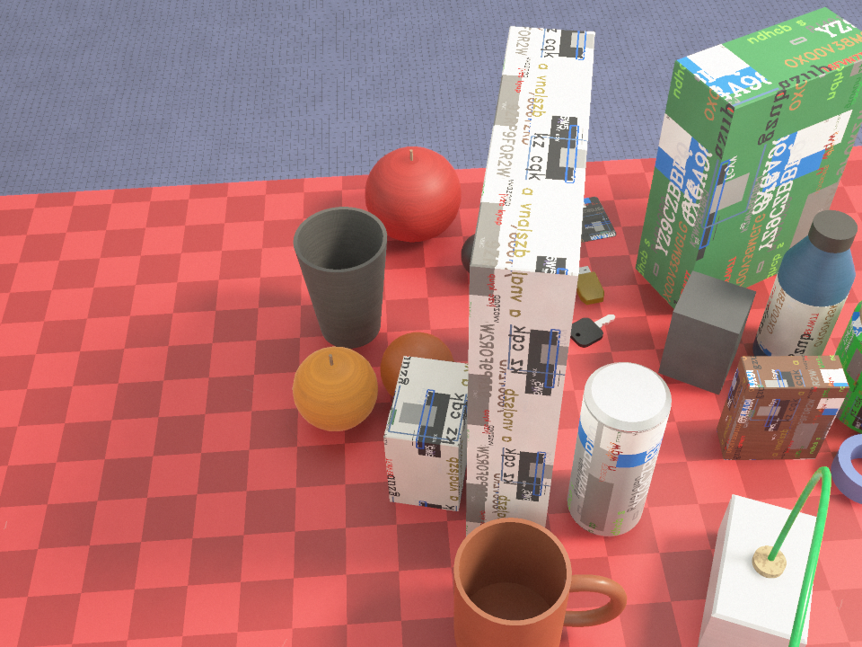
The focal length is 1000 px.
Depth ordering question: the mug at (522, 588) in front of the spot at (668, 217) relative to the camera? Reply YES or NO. YES
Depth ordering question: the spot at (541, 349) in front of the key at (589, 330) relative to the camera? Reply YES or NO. YES
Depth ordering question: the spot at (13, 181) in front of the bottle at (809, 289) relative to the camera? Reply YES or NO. NO
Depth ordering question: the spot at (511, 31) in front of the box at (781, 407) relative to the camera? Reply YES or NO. YES
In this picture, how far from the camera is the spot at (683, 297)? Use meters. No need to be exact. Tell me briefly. Maybe 0.74m.
